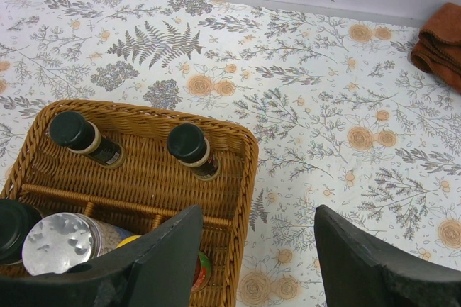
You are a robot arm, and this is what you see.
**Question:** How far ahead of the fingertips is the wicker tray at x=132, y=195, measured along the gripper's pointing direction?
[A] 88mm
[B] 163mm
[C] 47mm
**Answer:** B

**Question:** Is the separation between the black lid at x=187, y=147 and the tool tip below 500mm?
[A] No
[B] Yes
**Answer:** B

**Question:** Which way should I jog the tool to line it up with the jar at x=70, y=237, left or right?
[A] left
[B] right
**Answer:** A

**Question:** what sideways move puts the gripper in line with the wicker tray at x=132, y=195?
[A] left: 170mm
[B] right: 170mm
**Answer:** A

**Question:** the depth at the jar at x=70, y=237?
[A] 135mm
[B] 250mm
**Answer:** B

